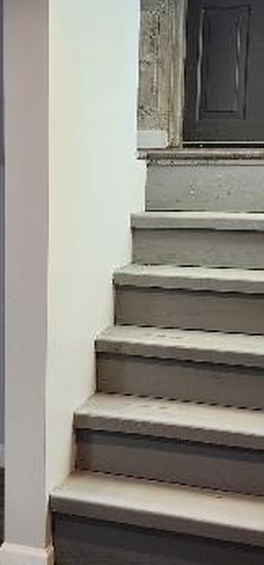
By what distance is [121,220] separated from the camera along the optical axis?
329 cm

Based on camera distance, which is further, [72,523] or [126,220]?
[126,220]

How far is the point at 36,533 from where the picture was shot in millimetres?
2614

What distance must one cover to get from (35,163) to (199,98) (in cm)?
239

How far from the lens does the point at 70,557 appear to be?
263 centimetres

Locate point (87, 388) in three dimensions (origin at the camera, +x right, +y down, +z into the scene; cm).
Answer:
(-17, 39, 294)

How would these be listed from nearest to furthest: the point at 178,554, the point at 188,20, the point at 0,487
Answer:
1. the point at 178,554
2. the point at 0,487
3. the point at 188,20

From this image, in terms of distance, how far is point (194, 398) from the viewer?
9.58 feet

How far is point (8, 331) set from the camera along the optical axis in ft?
8.35

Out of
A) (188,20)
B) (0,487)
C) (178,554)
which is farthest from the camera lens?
(188,20)

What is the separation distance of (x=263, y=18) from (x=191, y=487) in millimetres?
2851

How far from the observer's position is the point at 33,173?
245 centimetres

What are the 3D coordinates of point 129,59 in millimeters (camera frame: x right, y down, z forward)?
(-11, -938, 3296)

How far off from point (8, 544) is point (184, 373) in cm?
85

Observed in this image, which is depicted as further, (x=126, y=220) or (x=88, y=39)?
(x=126, y=220)

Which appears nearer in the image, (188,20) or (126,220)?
(126,220)

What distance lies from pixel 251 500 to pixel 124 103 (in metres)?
1.63

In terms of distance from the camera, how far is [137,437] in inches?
108

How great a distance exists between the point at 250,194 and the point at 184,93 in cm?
130

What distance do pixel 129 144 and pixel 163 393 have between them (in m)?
1.08

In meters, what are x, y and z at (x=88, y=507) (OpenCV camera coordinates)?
(-0.14, 0.72, 2.57)

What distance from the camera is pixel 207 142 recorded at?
15.1 ft

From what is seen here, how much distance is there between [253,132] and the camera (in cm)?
455
